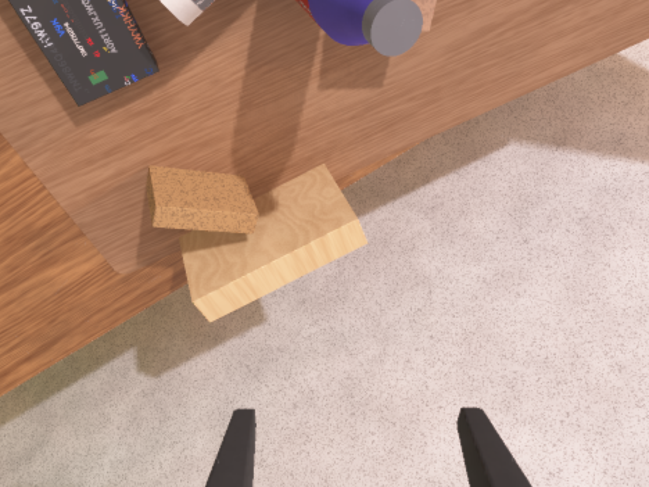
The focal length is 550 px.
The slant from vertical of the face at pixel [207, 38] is 90 deg.
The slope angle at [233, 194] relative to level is 90 deg.
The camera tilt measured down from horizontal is 46 deg.
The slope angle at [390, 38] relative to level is 0 deg.
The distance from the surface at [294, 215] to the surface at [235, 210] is 6 cm.
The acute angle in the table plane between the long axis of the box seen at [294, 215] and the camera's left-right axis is 20 deg.
